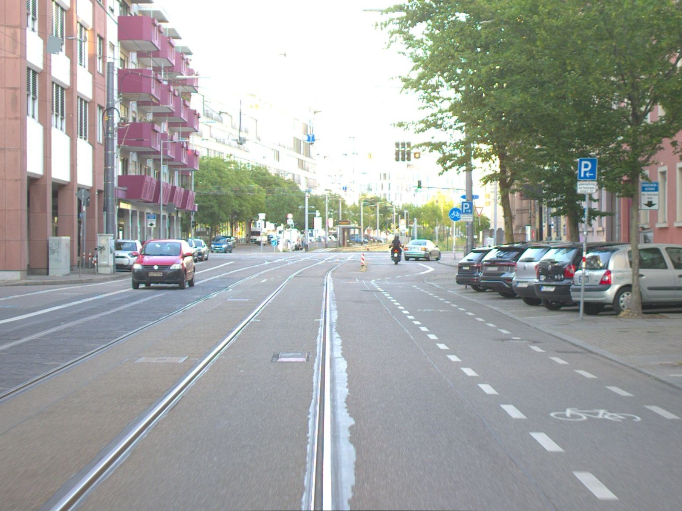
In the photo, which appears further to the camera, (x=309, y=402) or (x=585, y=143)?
(x=585, y=143)

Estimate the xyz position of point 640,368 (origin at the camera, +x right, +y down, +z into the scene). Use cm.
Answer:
(371, 140, 1808)

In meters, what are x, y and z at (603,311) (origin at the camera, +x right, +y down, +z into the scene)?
(5.38, 1.15, 29.92)

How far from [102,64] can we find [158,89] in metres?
7.69

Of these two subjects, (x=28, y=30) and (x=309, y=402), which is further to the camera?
(x=28, y=30)

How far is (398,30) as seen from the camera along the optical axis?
38737 mm

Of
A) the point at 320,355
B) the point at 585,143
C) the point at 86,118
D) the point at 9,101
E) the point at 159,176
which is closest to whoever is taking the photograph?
the point at 320,355

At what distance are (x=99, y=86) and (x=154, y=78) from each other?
31.9 feet

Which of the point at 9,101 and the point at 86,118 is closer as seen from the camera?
the point at 9,101

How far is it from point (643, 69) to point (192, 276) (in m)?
21.4

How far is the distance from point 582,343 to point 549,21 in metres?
6.35

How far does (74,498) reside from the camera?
28.1 feet

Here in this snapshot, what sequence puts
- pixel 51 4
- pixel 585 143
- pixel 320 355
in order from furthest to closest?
pixel 51 4
pixel 585 143
pixel 320 355

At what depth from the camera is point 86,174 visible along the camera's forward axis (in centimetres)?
6316

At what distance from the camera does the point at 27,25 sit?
5219 centimetres

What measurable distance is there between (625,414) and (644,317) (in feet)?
48.9

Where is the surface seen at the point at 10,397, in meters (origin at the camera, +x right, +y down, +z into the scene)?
(-3.17, 1.36, 14.04)

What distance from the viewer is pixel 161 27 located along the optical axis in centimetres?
7649

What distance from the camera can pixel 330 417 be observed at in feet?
40.4

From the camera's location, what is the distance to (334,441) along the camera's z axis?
444 inches

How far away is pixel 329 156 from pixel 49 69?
1262cm

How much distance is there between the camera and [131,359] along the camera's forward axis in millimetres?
18215

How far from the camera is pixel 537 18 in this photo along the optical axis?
92.1 feet
